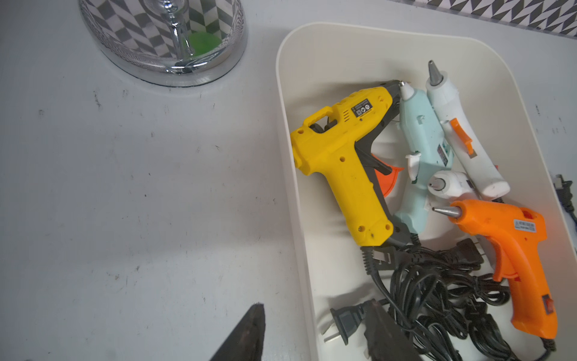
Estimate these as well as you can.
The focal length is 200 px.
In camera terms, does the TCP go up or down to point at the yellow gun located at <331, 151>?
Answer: up
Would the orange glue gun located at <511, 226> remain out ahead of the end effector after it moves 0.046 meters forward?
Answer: Yes.
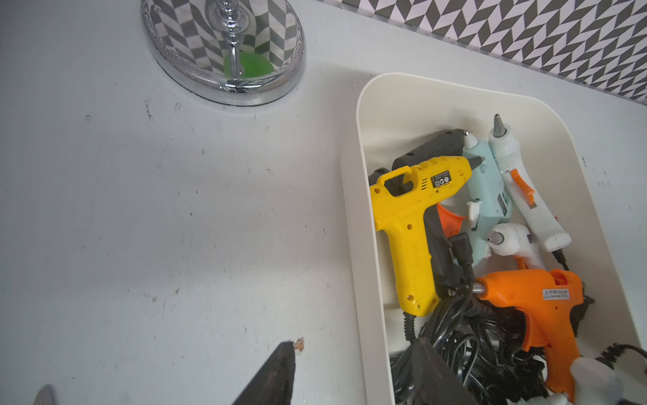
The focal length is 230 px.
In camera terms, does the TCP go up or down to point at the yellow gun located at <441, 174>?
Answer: up
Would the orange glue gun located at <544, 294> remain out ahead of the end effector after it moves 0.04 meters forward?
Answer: Yes.
